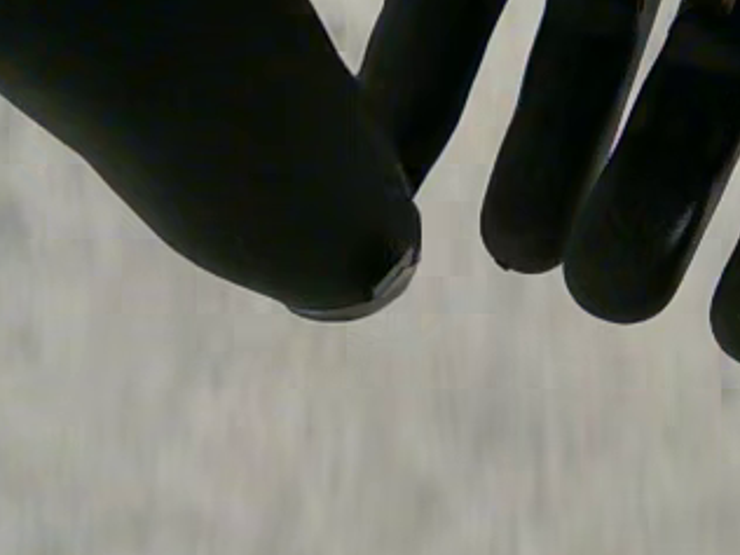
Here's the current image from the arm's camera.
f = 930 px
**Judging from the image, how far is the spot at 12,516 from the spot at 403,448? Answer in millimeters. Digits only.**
187

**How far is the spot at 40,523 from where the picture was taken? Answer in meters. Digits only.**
0.451

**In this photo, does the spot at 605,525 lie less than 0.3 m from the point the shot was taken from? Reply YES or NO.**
NO

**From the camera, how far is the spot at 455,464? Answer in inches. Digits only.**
17.6

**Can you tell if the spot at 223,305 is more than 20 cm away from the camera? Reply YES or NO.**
YES

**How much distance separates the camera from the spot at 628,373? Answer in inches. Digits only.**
17.9

